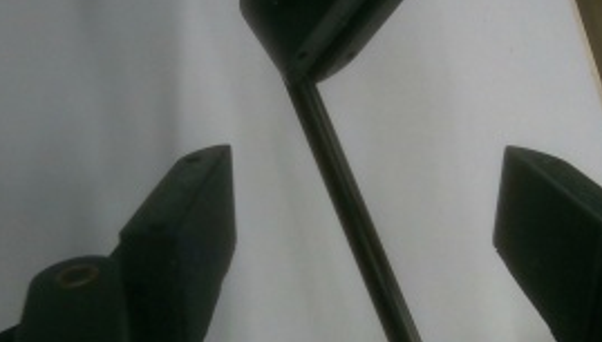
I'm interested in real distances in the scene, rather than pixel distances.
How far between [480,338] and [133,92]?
0.178 m

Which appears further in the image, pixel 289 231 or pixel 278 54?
pixel 289 231

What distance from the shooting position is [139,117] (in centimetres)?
14.7

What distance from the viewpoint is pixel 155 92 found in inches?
5.99

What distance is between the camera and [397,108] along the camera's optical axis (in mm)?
229

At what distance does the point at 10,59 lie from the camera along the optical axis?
0.129m

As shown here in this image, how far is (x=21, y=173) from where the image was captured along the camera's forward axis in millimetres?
123

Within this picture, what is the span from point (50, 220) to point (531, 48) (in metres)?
0.356

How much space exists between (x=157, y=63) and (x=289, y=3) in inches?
2.78

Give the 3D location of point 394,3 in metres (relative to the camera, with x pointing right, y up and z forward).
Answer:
(0.021, 0.037, 0.104)

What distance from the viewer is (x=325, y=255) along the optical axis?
17.6cm

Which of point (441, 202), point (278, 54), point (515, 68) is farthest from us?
point (515, 68)

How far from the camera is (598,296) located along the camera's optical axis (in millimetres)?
71

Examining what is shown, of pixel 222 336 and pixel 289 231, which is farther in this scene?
pixel 289 231

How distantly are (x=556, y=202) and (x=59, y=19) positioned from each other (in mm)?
136

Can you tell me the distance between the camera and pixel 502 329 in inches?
9.07

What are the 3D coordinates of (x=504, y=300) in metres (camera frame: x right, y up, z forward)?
(0.101, -0.064, 0.239)

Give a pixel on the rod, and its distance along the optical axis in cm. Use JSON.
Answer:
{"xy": [356, 215], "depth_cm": 11.5}
